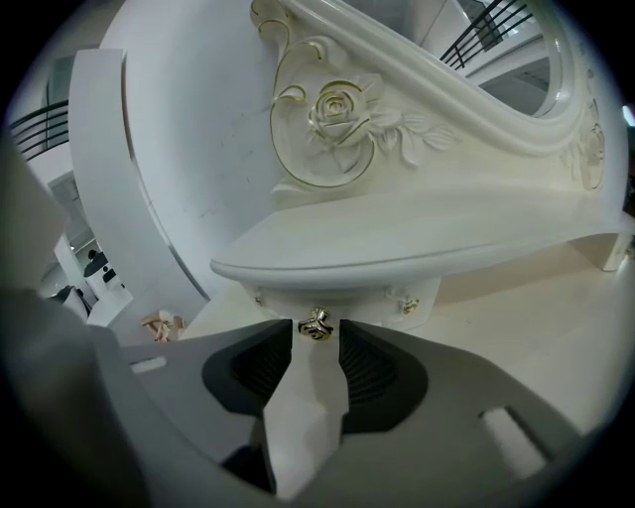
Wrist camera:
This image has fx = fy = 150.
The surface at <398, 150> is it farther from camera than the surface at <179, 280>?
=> no
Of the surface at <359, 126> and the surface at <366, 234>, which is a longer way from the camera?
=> the surface at <359, 126>
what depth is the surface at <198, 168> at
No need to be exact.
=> about 11 inches
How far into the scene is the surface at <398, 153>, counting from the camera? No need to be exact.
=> about 5 inches
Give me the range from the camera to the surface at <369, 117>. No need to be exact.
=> about 5 inches
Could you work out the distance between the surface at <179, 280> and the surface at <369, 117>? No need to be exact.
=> about 33 inches
